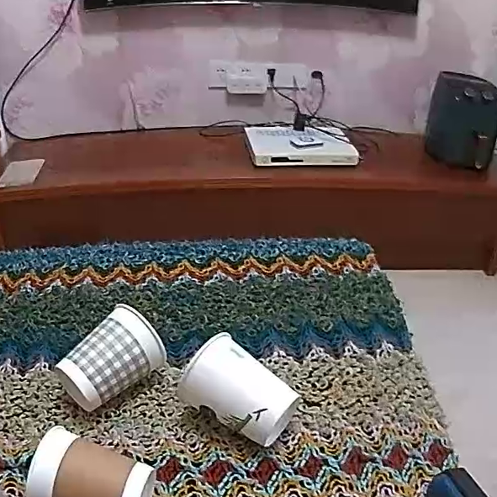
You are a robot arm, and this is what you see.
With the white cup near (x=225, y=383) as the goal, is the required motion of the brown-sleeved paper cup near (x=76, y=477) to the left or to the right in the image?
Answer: right
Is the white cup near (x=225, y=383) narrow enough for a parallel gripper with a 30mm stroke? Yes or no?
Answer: No.
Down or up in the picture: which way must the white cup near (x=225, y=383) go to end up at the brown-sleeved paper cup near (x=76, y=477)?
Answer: down
